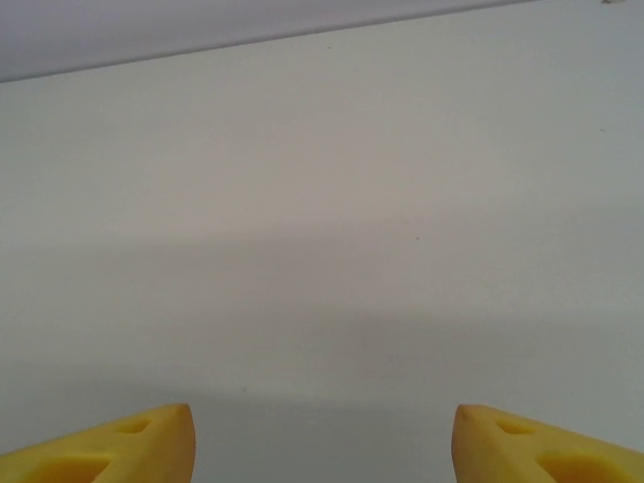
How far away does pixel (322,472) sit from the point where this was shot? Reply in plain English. The camera sees pixel (322,472) at a depth of 22.2 cm.
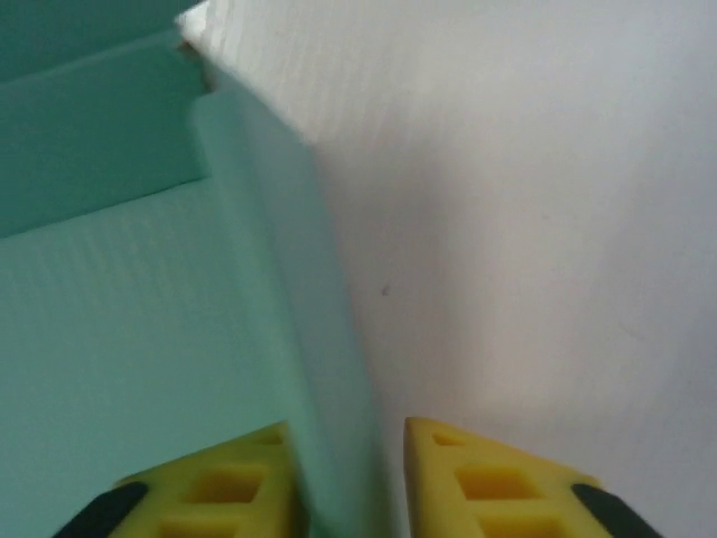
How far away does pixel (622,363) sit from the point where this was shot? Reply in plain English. The camera sees pixel (622,363) at a depth of 9.1 cm.
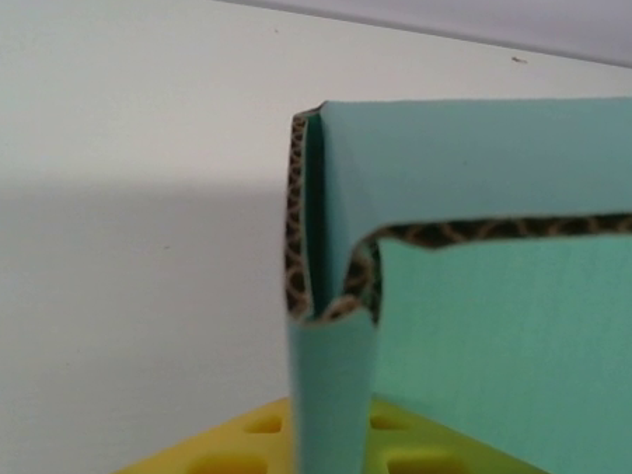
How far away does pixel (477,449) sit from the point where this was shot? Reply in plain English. The camera sees pixel (477,449) at a depth of 7.2 cm.
